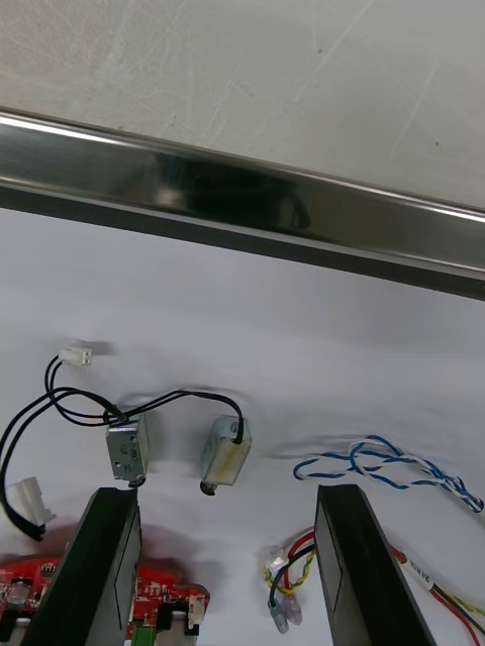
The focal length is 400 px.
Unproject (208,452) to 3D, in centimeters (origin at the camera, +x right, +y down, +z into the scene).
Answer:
(-0.8, 4.7, 13.5)

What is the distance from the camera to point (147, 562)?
0.534 feet

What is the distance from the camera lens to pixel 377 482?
0.149m

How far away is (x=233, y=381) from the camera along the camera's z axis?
0.125 meters

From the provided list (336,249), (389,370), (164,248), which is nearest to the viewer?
(336,249)

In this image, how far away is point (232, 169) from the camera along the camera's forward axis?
0.236 ft

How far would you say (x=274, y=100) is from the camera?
93 millimetres

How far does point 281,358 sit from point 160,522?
3.34 inches

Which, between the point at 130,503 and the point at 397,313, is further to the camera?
the point at 397,313

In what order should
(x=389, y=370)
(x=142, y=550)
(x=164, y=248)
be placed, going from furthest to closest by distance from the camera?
(x=142, y=550), (x=389, y=370), (x=164, y=248)

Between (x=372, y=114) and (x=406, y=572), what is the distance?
0.611ft

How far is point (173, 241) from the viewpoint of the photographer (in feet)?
0.340

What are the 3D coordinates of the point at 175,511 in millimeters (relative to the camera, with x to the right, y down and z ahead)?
(-22, 75, 150)

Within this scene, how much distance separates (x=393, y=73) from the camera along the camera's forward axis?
92 mm

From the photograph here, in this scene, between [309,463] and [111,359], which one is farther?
[309,463]

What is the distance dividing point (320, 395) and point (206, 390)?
0.037m

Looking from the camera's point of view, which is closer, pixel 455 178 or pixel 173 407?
pixel 455 178

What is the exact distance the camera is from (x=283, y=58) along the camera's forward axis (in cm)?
9.0

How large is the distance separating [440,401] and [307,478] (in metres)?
0.054

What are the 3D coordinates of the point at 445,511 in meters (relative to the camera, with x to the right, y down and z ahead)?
(0.085, 0.079, 0.157)

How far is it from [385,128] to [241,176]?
48mm

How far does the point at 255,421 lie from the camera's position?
0.133 meters
